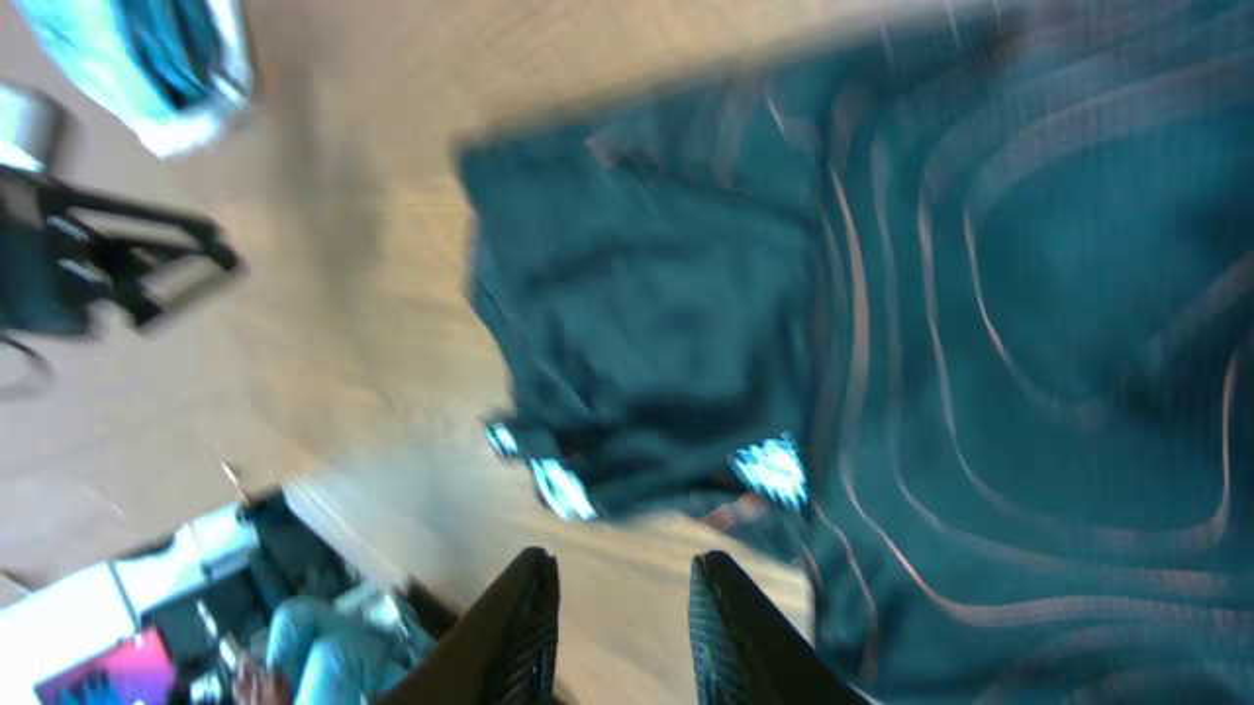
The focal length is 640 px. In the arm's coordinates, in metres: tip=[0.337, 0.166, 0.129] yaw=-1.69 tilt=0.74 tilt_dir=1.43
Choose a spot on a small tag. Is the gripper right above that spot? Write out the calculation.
Small tag: at (769, 469)
Where the gripper would land: (915, 350)
Error right in the picture ≈ -0.048 m
Error up in the picture ≈ -0.069 m
Picture right, in the arm's axes = (cos(yaw), sin(yaw)) = (cos(-1.69), sin(-1.69)) = (-0.119, -0.993)
Picture up, in the arm's axes = (-sin(yaw), cos(yaw)) = (0.993, -0.119)
Move = error right * picture right + error up * picture up = -0.048 * (-0.119, -0.993) + (-0.069) * (0.993, -0.119) = (-0.063, 0.056) m
New position = tip + move = (0.337, 0.166) + (-0.063, 0.056) = (0.274, 0.222) m
Distance to move = sqrt((-0.063)^2 + 0.056^2) = 0.084 m
Lined up (within 0.02 m)? 0.084 >= 0.02, so no
